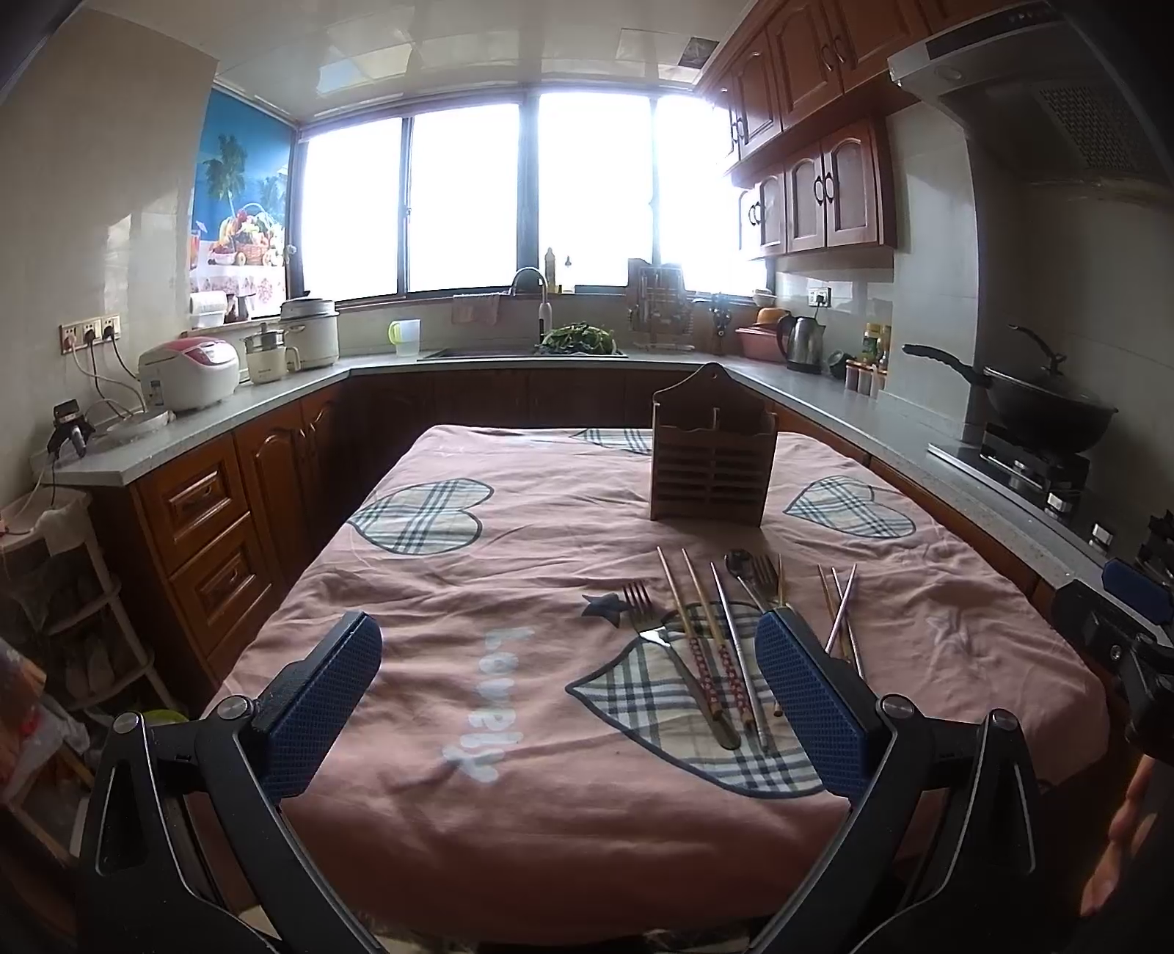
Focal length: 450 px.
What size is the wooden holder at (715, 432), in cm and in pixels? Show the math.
Real span ≈ 19.2 cm
Edge pixels: (708, 519), (717, 364)
Span in the image = sqrt((717 - 708)^2 + (519 - 364)^2) = 155 px
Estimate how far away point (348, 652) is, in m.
0.09
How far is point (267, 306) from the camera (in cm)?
187.9
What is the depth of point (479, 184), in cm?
199.0
